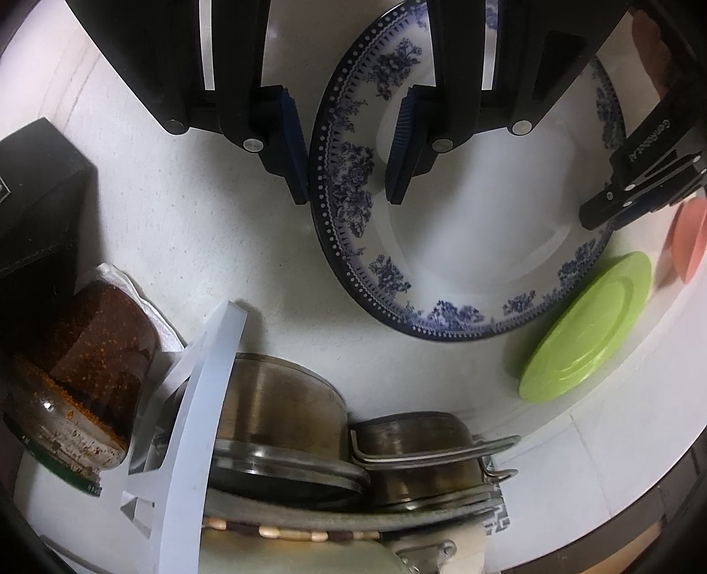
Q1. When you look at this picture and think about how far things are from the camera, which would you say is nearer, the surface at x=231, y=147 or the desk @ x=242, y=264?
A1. The surface at x=231, y=147.

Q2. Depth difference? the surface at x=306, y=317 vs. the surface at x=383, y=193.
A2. About 1.7 in.

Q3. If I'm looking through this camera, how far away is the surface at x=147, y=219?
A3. About 4.7 in.

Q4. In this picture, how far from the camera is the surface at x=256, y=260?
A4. About 5.5 in.

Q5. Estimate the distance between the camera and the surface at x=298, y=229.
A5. About 5.2 in.

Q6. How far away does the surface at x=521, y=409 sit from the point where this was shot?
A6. About 10.9 in.

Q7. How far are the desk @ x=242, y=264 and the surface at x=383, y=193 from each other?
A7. About 3.2 in.

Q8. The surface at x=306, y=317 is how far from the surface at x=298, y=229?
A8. About 2.3 in.

